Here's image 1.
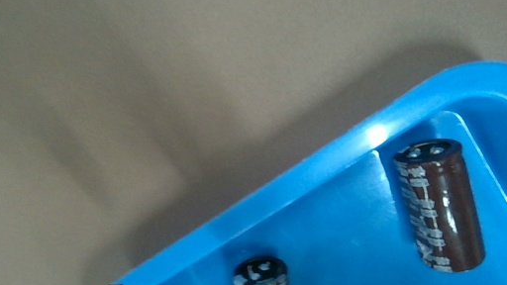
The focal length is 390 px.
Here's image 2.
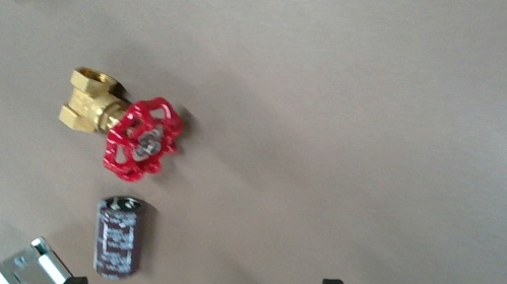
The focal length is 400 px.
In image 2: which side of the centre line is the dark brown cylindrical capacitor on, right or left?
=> left
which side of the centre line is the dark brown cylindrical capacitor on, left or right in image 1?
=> right
